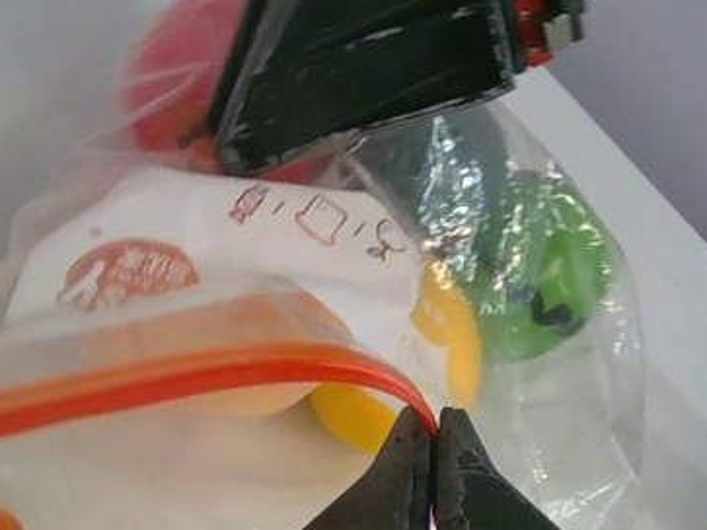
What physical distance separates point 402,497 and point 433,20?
13.3cm

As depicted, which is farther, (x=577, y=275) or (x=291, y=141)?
(x=577, y=275)

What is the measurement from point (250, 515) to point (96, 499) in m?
0.047

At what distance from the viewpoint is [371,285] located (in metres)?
0.189

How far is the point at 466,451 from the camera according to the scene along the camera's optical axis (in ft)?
0.378

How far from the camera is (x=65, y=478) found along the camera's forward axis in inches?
8.86

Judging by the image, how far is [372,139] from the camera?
25.6cm

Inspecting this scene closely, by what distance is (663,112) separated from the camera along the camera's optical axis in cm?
59.6

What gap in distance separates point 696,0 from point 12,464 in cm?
54.4

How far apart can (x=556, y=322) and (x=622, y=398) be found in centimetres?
10.8

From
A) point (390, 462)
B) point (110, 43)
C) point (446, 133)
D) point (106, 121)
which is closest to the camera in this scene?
point (390, 462)

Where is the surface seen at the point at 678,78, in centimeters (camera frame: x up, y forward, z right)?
(14.6, 58.0, 25.4)

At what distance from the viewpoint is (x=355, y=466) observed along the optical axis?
0.903 feet

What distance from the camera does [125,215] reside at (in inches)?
7.09

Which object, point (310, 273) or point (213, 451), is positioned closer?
point (310, 273)

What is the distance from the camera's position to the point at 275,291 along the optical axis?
0.566 ft

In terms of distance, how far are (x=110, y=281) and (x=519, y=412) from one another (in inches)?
7.84

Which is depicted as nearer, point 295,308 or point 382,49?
point 295,308

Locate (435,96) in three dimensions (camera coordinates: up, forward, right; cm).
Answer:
(4.4, 20.4, 2.2)

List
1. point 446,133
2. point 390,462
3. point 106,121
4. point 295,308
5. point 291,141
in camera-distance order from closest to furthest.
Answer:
1. point 390,462
2. point 295,308
3. point 291,141
4. point 446,133
5. point 106,121

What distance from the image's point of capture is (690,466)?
0.389 metres

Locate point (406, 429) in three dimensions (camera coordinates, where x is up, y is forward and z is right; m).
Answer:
(-0.029, 0.130, 0.009)

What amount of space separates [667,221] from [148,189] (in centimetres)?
45.8
